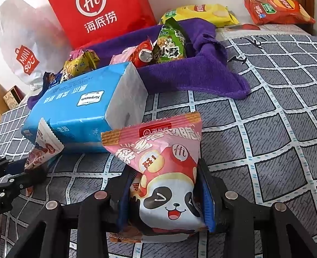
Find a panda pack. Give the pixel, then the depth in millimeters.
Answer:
(164, 180), 85 millimeters

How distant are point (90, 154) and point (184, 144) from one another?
11.8 cm

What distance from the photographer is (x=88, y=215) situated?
0.07m

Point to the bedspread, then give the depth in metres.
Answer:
[287,153], 0.104 metres

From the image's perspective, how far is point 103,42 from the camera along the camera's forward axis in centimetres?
36.8

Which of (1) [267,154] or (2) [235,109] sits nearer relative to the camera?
(1) [267,154]

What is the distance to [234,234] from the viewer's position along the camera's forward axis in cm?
5.2

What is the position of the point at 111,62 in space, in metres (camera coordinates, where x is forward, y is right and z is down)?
(0.243, -0.075, -0.102)

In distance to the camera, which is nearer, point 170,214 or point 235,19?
point 170,214

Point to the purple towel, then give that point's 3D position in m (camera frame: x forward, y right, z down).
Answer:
(191, 74), at (0.177, 0.036, -0.061)

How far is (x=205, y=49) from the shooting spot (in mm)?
181

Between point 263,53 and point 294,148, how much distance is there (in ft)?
0.54

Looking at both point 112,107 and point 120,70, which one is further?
point 120,70

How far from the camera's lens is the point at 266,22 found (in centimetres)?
28.2

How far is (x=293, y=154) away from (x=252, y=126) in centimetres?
4.7

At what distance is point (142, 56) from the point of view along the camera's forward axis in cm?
22.0

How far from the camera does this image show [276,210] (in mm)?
59

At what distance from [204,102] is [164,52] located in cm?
9.9

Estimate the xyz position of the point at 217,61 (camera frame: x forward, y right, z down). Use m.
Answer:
(0.162, 0.063, -0.071)

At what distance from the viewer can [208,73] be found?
0.17 meters
